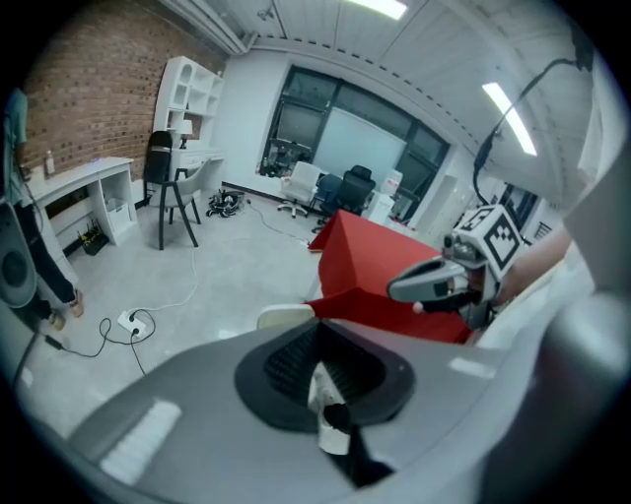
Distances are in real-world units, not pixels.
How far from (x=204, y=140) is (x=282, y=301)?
112.43 inches

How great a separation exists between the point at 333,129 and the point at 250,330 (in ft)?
10.546

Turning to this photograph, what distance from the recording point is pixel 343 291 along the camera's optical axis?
0.369 meters

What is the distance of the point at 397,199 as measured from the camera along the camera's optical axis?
10.223 feet

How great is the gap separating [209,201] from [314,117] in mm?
2368

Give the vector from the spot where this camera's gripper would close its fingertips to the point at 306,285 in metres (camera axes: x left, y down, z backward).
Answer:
(0.110, 0.319, -1.205)

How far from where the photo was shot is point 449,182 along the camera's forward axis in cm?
227.5

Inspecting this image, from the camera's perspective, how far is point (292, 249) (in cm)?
168.8

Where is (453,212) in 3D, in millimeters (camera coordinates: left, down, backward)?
(-2785, -677, -2392)

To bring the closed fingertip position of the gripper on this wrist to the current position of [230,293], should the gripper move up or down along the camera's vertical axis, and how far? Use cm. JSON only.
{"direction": "down", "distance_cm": 30.9}

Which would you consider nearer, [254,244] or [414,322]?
[414,322]

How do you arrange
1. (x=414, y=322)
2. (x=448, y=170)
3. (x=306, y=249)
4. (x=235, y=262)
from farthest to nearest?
1. (x=448, y=170)
2. (x=306, y=249)
3. (x=235, y=262)
4. (x=414, y=322)

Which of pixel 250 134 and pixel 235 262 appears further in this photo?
pixel 250 134

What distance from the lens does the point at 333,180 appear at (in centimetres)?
252.4

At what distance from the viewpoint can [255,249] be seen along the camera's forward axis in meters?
1.473

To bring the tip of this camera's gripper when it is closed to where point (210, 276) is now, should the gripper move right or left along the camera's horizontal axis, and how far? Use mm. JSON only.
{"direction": "left", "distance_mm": 855}

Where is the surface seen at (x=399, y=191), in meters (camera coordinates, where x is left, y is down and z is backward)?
(-1.841, -1.201, -2.976)

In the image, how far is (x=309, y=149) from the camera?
8.506ft

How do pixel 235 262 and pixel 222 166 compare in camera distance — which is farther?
pixel 222 166

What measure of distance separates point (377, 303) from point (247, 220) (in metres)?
1.942

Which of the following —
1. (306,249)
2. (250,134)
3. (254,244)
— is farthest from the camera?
(250,134)

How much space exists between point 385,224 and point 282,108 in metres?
3.058

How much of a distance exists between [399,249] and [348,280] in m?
0.398

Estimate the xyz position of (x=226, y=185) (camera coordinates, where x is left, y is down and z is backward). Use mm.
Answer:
(1783, -1167, -2532)

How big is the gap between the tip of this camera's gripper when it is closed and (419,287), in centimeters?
13.7

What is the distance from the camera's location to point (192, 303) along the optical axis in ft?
2.590

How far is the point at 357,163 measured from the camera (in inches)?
106.27
